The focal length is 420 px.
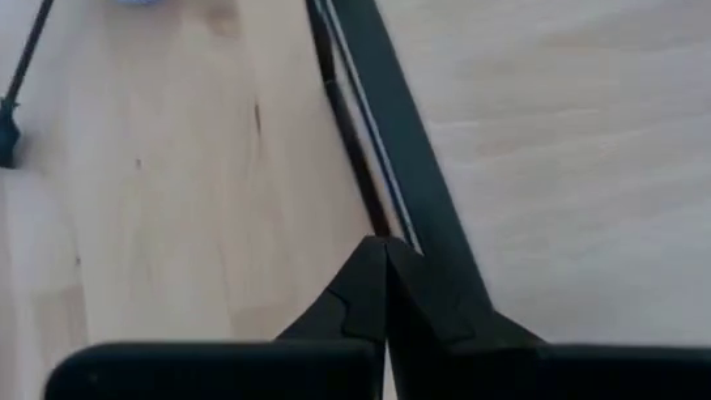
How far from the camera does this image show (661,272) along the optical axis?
25.8cm

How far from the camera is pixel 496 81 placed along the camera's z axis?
28.4cm

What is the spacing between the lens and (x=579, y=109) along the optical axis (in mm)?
278

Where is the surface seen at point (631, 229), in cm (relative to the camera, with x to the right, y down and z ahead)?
(17.0, 1.8, 26.4)

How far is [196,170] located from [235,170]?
0.027 meters

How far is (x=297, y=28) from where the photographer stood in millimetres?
297

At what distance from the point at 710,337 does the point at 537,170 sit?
13.3 cm

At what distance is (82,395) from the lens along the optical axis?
1.38 inches

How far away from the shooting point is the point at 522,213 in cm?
26.9

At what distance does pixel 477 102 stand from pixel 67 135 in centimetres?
28.8

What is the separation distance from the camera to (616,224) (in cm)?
26.5

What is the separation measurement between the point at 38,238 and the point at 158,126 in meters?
0.111

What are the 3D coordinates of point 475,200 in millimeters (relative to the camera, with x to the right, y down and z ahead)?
(76, 0, 271)

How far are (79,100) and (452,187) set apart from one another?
271 millimetres

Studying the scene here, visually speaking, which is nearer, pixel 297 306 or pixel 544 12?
pixel 297 306

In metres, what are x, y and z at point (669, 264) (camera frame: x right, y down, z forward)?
(0.189, 0.039, 0.259)

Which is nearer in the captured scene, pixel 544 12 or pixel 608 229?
pixel 608 229

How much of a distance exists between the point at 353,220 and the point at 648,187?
0.186m

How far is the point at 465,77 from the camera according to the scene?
285 mm

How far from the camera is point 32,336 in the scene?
0.273 metres
